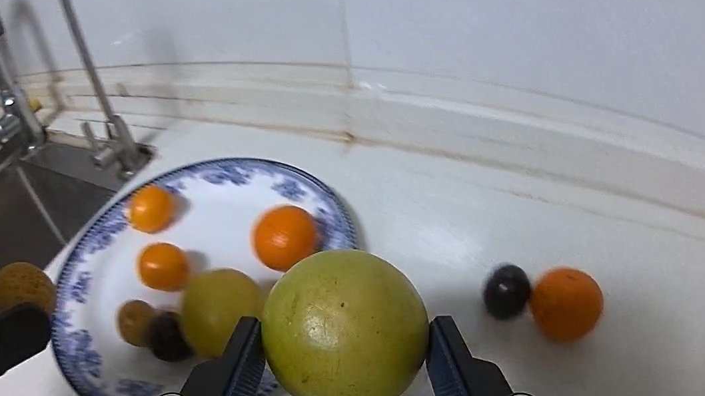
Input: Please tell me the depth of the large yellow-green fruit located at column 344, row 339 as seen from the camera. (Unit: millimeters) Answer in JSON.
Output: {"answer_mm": 100}
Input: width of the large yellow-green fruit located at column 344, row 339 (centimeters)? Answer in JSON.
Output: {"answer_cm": 4.7}
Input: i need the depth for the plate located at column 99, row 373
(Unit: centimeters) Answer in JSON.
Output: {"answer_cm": 19.7}
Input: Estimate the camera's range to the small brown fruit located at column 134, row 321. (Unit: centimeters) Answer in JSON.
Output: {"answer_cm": 20.6}
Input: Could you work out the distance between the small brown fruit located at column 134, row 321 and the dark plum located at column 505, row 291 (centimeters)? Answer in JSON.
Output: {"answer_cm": 20.5}
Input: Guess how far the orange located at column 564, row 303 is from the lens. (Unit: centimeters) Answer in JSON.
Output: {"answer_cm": 18.3}
